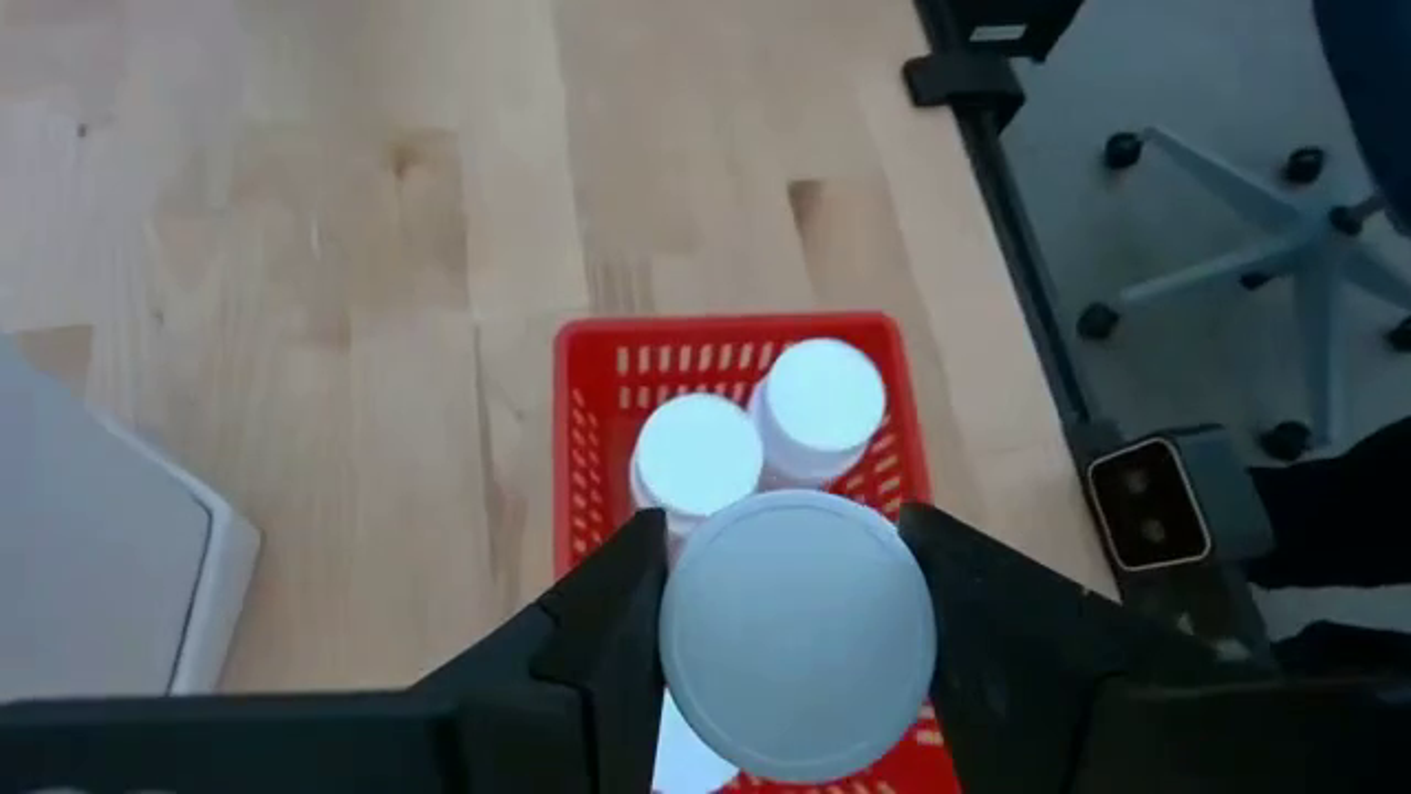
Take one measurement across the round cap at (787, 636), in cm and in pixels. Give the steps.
Actual size ≈ 3.4 cm
Endpoints: (660, 636), (933, 636)
Size in pixels = 933 − 660 = 273 px
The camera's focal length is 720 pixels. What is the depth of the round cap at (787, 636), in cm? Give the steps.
Distance from the camera = focal length × actual size / size in pixels = 720 × 3.4 / 273 = 9.0 cm
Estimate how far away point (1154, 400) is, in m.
1.231
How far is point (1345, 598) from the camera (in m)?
1.120
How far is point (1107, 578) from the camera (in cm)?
27.5
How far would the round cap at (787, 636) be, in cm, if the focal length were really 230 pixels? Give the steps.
Distance from the camera = focal length × actual size / size in pixels = 230 × 3.4 / 273 = 2.9 cm
